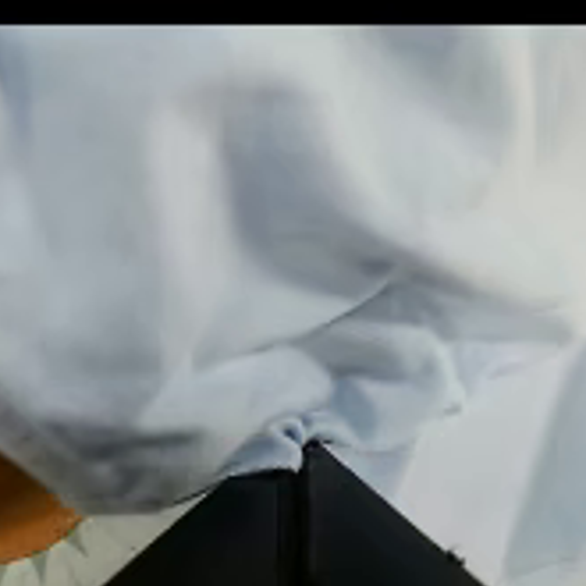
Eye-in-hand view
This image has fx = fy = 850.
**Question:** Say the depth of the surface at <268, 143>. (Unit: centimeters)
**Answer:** around 12.1 centimeters

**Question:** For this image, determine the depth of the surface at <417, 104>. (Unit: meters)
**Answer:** around 0.143 meters

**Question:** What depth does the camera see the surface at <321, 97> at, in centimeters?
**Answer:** around 12.2 centimeters

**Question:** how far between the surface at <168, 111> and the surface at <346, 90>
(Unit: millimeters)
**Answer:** around 32 millimeters

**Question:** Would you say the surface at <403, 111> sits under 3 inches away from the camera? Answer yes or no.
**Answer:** no

